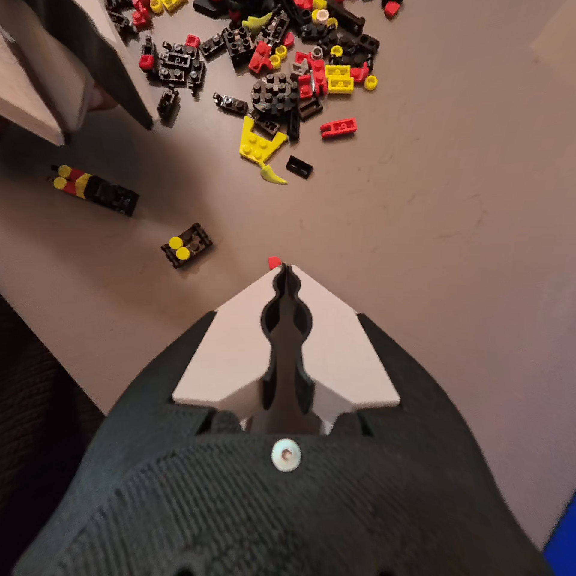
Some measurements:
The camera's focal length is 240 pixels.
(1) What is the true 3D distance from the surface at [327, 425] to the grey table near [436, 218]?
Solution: Around 5.7 inches
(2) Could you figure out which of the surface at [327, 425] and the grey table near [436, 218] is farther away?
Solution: The grey table near [436, 218]
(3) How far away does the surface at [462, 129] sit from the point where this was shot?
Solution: Around 6.3 inches
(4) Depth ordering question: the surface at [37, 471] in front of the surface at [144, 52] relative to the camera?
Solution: Yes
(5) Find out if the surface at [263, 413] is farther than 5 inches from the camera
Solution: Yes
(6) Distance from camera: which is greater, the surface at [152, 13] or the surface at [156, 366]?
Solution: The surface at [152, 13]
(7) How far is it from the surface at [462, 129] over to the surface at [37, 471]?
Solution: Around 13.0 inches
